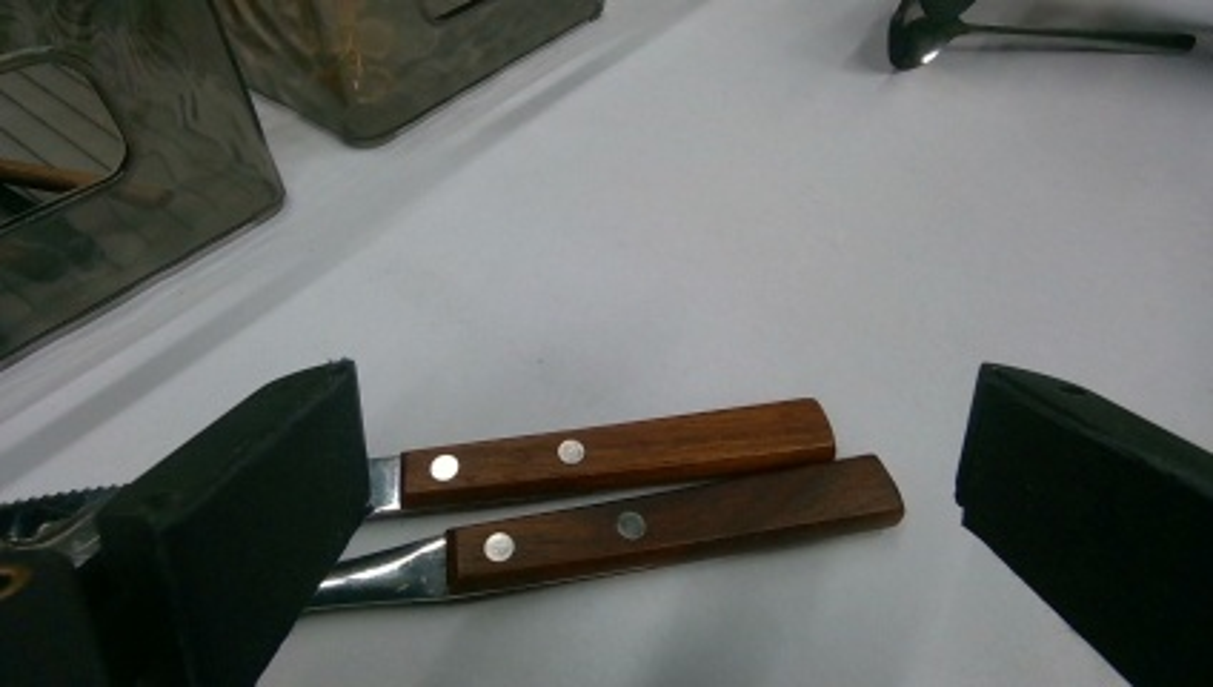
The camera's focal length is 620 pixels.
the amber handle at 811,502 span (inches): 3.8
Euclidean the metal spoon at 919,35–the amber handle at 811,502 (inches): 9.5
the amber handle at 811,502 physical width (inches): 0.5
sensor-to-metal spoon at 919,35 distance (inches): 10.8
